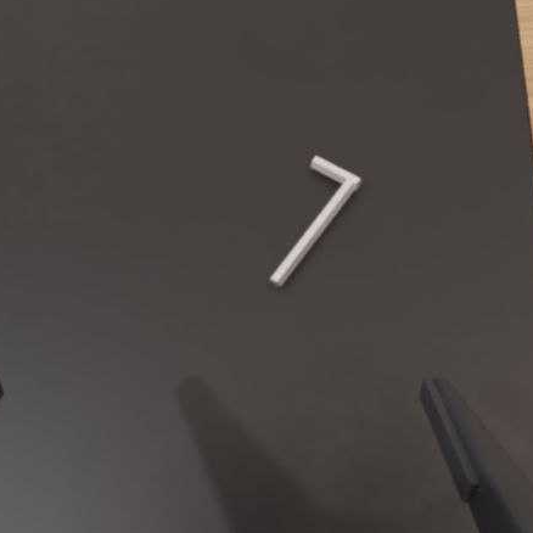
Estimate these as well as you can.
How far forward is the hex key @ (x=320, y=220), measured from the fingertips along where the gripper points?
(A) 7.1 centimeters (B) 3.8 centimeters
A
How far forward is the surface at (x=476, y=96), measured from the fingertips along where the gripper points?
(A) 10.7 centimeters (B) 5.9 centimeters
A
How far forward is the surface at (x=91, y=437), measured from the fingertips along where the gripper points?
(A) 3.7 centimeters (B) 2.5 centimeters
B
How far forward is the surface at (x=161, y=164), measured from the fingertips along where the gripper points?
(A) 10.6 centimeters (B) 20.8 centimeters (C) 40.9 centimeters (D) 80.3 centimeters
A
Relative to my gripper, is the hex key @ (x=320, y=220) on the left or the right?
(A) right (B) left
A
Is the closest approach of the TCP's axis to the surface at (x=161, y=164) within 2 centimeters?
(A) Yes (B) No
B
